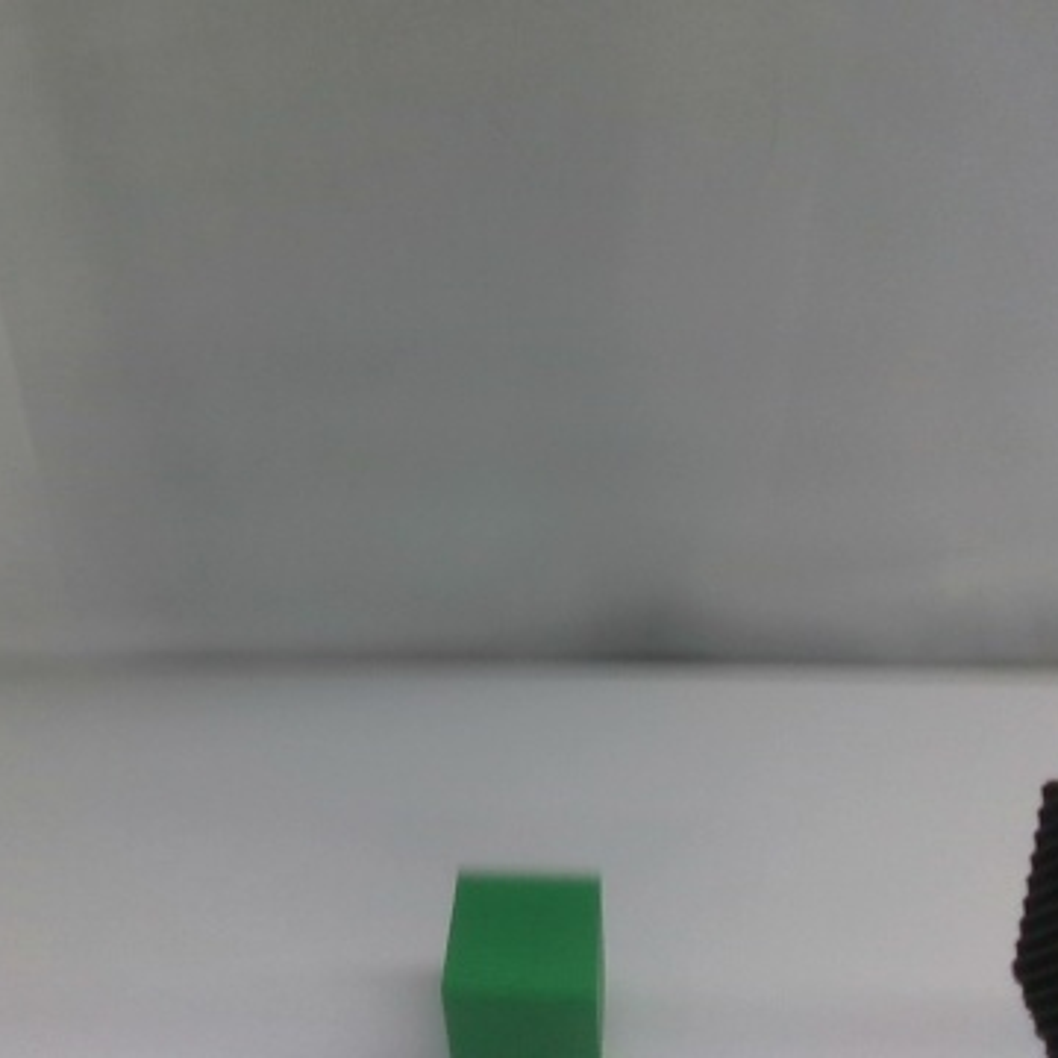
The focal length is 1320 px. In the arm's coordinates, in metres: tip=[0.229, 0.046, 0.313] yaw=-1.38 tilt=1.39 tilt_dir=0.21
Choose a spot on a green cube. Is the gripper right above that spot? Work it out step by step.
Green cube: at (527, 956)
Spot straight below the gripper: below the image
Offset right in the image ≈ 0.004 m
Offset up in the image ≈ 0.214 m
Image right, in the arm's axes = (cos(yaw), sin(yaw)) = (cos(-1.38), sin(-1.38)) = (0.190, -0.982)
Image up, in the arm's axes = (-sin(yaw), cos(yaw)) = (0.982, 0.190)
Move = offset right × image right + offset up × image up = 0.004 × (0.190, -0.982) + 0.214 × (0.982, 0.190) = (0.211, 0.037) m
New position = tip + move = (0.229, 0.046) + (0.211, 0.037) = (0.440, 0.083) m
Length of the move = √(0.211² + 0.037²) = 0.214 m
Lined up (within 0.02 m)? 0.214 ≥ 0.02, so no
